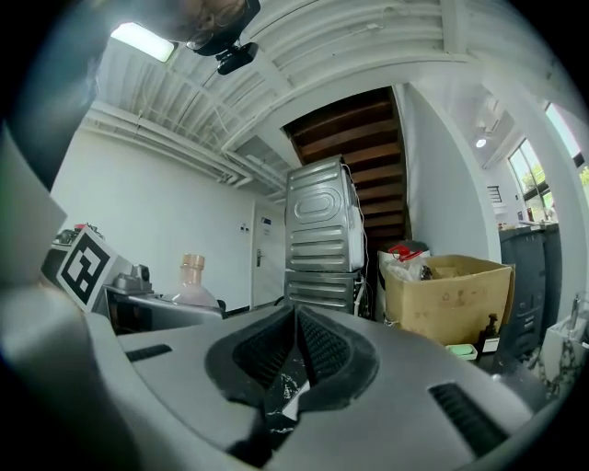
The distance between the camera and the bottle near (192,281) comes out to 0.4 ft.
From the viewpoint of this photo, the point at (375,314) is 4.0 ft away.
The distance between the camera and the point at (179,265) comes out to 4.9 ft.
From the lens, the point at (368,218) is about 7.0 ft away.
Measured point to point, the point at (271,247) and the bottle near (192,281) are 9.1 ft apart.
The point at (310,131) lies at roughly 4.6 ft from the camera.
